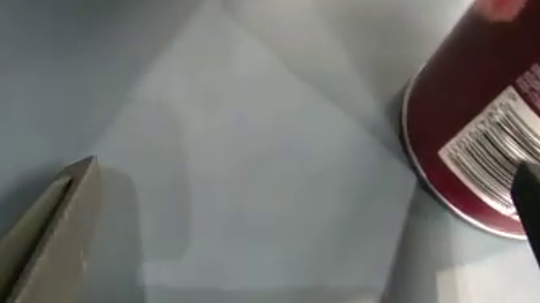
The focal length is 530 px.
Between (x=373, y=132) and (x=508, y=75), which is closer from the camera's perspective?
(x=508, y=75)

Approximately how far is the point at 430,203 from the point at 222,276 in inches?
2.50

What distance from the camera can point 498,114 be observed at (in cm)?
12.6

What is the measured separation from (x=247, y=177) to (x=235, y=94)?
0.089 feet

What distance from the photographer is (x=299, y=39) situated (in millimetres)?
175

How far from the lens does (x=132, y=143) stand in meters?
0.151

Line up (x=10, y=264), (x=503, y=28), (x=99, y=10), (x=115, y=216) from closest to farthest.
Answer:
(x=10, y=264)
(x=503, y=28)
(x=115, y=216)
(x=99, y=10)

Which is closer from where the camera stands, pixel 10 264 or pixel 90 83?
pixel 10 264

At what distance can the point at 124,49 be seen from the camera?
0.165 m

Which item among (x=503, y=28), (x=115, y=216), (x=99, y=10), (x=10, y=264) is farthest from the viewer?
(x=99, y=10)

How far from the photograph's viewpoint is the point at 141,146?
0.151 meters

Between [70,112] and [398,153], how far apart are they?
9.6 centimetres

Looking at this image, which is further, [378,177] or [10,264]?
[378,177]

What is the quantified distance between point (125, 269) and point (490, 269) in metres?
0.099

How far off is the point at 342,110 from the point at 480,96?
1.76 inches

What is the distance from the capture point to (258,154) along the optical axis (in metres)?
0.154

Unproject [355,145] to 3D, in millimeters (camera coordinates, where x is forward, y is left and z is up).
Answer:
(160, -26, 1)

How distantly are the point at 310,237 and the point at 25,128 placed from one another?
0.277ft

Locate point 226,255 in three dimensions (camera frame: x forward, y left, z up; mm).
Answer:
(140, 12, -28)

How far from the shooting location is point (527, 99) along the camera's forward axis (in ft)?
0.387

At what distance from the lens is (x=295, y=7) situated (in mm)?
180

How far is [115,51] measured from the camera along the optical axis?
0.164m

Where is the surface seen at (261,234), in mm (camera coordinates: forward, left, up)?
(144, 2, -23)
